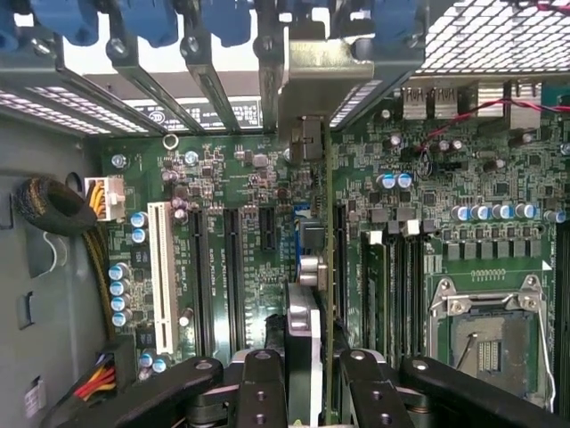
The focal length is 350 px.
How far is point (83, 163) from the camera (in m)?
0.193
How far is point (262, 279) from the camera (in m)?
0.208
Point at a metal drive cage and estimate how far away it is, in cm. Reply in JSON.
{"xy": [370, 46], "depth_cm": 9.6}
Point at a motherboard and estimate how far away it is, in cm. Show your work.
Location: (443, 225)
Opposite edges: (108, 224), (555, 255)
Span in the image = √((555 - 108)² + (255 - 224)²) = 448 px
Physical span ≈ 27.2 cm
Distance from the camera = focal length · physical span / span in the image = 350 · 27.2 / 448 = 21.2 cm
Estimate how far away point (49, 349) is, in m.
0.160
